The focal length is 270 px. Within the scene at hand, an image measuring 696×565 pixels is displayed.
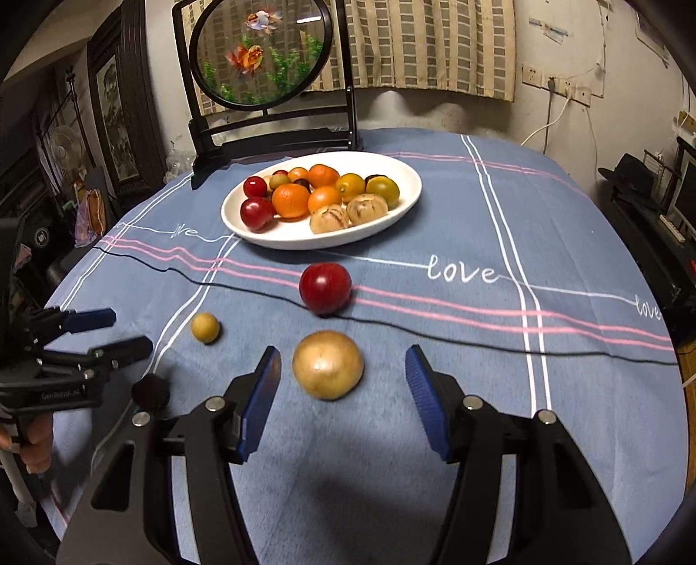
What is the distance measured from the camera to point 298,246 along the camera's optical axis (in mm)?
246

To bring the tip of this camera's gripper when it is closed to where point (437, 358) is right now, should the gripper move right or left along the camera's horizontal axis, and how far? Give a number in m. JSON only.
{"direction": "right", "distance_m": 0.064}

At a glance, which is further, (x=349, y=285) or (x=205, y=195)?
(x=205, y=195)

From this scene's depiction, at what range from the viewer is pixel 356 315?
0.691 feet

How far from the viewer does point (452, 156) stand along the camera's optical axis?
40.5 centimetres

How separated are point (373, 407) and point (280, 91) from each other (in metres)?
0.520

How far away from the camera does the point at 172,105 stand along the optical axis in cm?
104.2

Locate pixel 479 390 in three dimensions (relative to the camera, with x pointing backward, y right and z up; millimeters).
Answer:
(-153, 90, -72)

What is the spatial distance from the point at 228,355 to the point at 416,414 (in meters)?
0.149

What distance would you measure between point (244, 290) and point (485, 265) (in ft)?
0.748

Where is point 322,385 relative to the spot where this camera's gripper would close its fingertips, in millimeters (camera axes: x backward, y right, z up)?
(-23, -14, -24)

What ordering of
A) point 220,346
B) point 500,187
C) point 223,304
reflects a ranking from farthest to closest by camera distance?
point 500,187 → point 223,304 → point 220,346

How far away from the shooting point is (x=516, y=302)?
0.186m

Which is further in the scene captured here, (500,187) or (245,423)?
(500,187)

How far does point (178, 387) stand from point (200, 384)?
0.023 metres

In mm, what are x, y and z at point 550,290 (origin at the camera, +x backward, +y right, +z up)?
(-191, 187, -6)

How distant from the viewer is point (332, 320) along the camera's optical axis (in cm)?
21.1

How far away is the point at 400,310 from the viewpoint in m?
0.208

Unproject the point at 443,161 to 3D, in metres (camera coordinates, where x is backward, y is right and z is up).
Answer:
(-0.396, 0.166, 0.207)

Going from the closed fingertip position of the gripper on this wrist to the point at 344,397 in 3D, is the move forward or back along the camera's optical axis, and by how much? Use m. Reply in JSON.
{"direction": "forward", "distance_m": 0.035}

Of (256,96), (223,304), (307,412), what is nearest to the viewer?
(307,412)

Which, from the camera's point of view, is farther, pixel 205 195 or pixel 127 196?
pixel 127 196

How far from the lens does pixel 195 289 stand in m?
0.254

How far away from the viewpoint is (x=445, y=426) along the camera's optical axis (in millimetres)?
69

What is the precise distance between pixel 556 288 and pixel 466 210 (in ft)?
0.480

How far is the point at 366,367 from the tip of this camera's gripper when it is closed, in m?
0.054

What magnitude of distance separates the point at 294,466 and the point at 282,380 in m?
0.064
